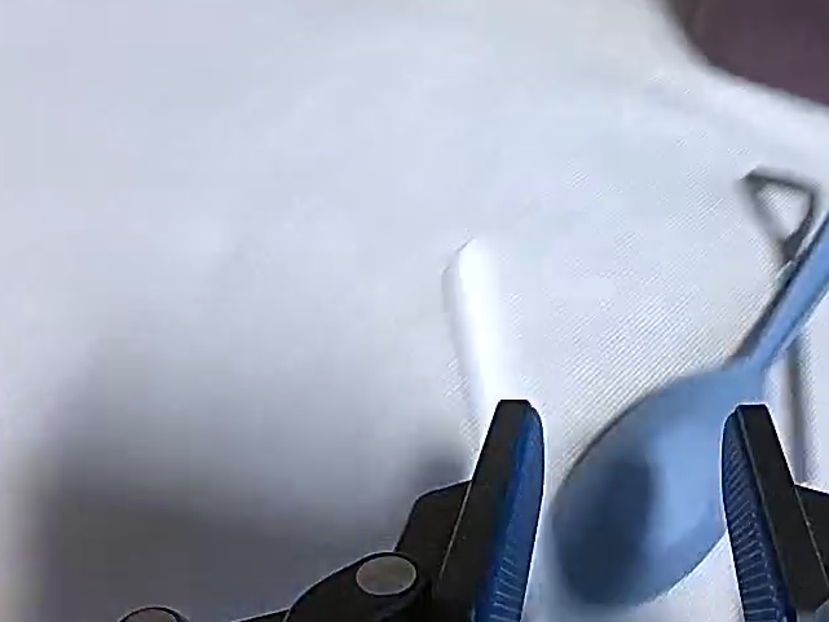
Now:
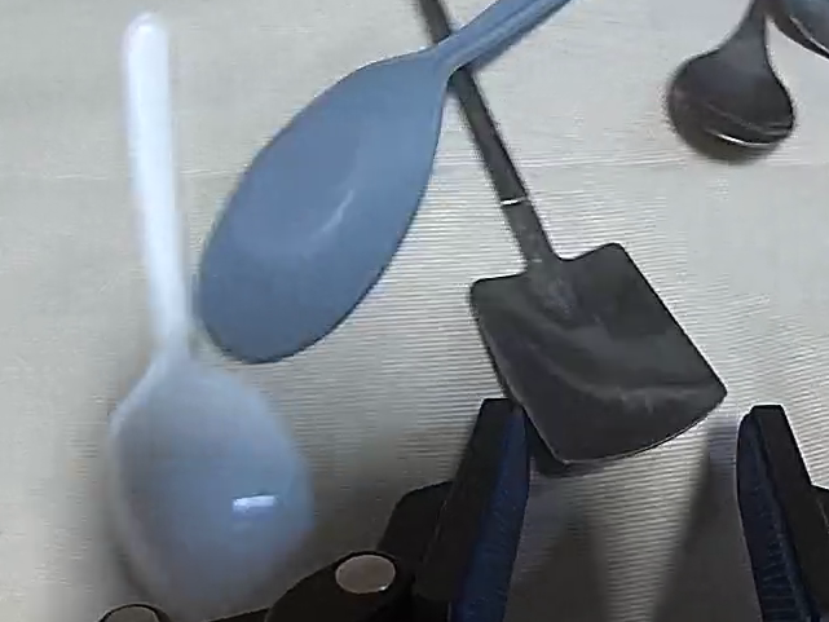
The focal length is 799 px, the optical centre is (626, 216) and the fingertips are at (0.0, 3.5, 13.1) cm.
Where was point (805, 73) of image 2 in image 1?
out of view
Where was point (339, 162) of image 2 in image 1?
[687, 449]
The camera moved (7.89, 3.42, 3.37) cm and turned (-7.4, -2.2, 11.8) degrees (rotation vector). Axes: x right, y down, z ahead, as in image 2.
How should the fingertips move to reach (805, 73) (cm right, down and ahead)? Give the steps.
In image 1: out of view, so can't triangulate
Depth ~ 18.2 cm
Right of the camera ~ 4.2 cm
Down from the camera ~ -3.4 cm
From the fingertips = (right, down, depth) - fingertips = (4.2, -3.4, 18.2) - (0.0, 3.5, 13.1) = (4.2, -6.9, 5.1) cm
Between the fingers? no
